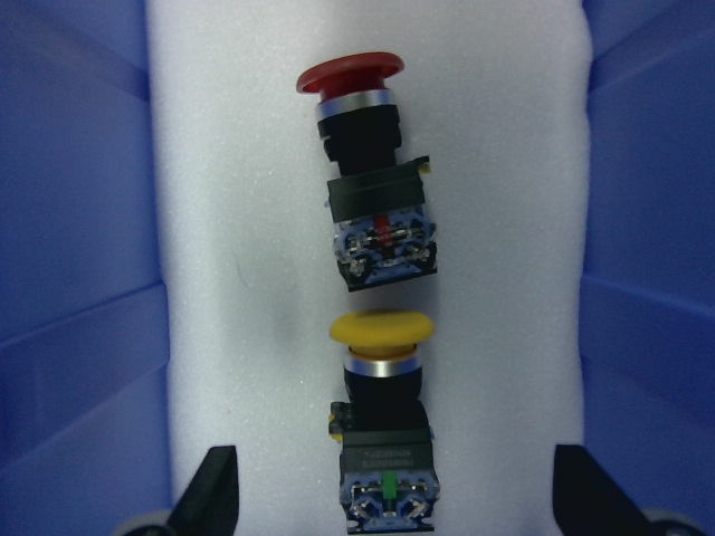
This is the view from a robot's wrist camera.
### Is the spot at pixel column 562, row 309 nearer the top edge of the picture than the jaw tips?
yes

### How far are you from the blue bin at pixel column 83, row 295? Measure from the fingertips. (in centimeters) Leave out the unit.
10.9

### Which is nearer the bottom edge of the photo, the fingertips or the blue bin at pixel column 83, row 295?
the fingertips

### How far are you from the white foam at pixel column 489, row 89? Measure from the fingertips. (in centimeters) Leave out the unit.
14.0

